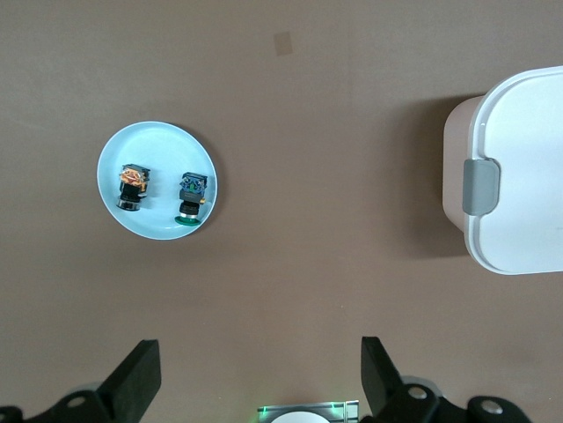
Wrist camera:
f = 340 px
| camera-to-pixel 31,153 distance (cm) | 53.0 |
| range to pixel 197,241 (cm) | 56.7 |
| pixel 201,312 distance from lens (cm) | 60.5 |
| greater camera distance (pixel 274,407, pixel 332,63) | pixel 274,407 |
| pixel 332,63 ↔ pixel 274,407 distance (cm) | 62.5 |
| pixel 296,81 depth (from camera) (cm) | 49.4 |
